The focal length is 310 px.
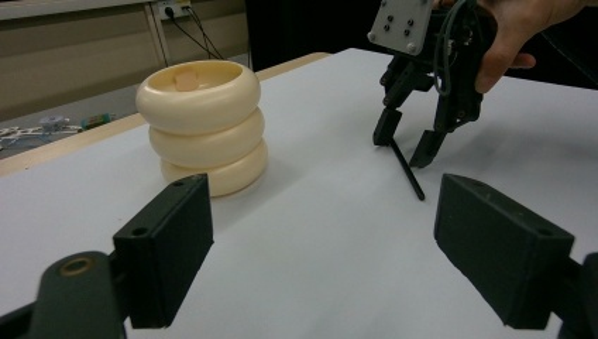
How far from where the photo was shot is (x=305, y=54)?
1298 mm

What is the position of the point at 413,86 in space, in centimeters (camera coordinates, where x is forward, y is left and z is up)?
(29.8, -11.4, 8.0)

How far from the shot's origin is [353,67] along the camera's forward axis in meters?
0.584

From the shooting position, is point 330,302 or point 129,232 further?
point 330,302

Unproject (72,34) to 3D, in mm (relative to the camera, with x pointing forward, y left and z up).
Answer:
(1299, 966, 575)

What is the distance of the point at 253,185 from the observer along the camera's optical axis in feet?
0.960

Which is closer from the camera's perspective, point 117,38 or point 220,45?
point 117,38

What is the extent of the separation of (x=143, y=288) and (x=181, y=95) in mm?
182

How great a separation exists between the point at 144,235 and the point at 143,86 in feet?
0.690

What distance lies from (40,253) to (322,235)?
0.217m

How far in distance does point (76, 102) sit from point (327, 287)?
1.669m

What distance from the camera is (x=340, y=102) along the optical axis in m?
0.446

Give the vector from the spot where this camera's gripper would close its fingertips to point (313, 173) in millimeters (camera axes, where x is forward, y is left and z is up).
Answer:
(192, -5, 2)

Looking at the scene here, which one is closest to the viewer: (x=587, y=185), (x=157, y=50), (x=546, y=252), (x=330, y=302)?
(x=546, y=252)

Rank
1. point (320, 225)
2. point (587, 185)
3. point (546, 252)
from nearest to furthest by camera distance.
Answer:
point (546, 252)
point (320, 225)
point (587, 185)

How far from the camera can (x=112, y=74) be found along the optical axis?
1452mm

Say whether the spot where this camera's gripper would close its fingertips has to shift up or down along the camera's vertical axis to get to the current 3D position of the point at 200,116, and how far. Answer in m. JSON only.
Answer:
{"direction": "up", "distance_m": 0.045}

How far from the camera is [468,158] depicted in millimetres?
316

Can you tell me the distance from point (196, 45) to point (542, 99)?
5.099 feet

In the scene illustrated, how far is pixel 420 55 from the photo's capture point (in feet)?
0.821

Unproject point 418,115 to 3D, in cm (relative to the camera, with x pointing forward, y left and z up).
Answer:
(40.2, -15.9, 7.1)

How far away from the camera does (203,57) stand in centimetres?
164.2

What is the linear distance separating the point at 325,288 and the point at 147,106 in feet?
0.601

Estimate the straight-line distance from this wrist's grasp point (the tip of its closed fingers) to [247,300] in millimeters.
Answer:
121

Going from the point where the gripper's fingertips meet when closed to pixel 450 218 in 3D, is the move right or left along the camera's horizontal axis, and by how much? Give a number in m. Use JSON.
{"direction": "right", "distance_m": 0.037}

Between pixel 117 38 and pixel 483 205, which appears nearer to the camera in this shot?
pixel 483 205

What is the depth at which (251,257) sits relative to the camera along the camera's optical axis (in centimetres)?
22.2
